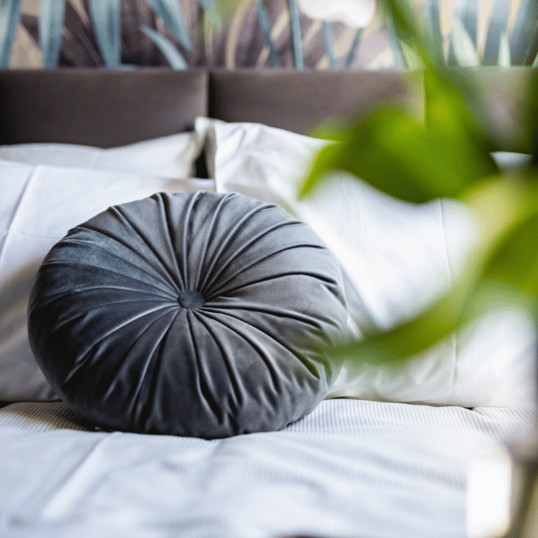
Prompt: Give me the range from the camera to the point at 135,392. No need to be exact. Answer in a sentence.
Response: The z-distance from the camera to the point at 135,392 is 71 cm.

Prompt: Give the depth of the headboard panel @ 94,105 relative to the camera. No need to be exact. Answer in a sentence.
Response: From the lens, the headboard panel @ 94,105 is about 124 cm away.

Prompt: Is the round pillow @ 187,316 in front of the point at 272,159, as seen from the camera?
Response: Yes.

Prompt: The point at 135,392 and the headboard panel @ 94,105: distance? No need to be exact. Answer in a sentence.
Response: The distance separating the point at 135,392 and the headboard panel @ 94,105 is roughly 74 cm.

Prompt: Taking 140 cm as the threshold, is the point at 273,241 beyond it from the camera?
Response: No.

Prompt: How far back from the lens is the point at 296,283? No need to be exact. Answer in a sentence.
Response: In camera coordinates, the point at 296,283 has a depth of 77 cm.

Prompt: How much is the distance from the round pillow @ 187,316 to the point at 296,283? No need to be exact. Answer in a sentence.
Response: The direct distance between the round pillow @ 187,316 and the point at 296,283 works out to 13 cm.

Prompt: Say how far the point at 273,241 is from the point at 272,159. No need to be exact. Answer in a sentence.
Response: The distance from the point at 273,241 to the point at 272,159 is 19 cm.

